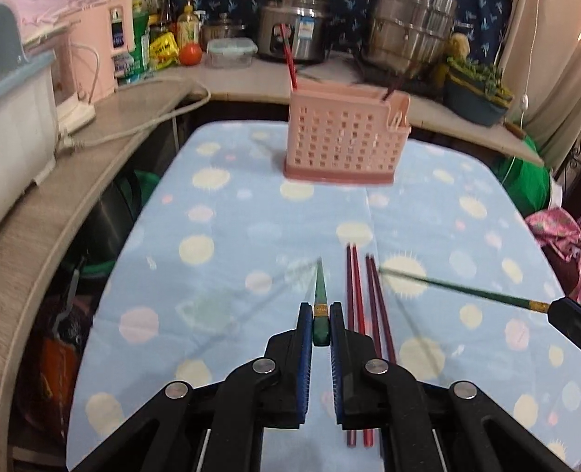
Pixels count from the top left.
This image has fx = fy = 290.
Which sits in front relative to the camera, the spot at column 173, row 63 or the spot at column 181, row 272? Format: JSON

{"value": "spot at column 181, row 272"}

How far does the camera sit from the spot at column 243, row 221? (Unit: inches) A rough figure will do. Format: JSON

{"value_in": 15}

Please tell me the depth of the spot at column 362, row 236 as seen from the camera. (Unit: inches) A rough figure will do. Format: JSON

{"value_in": 15}

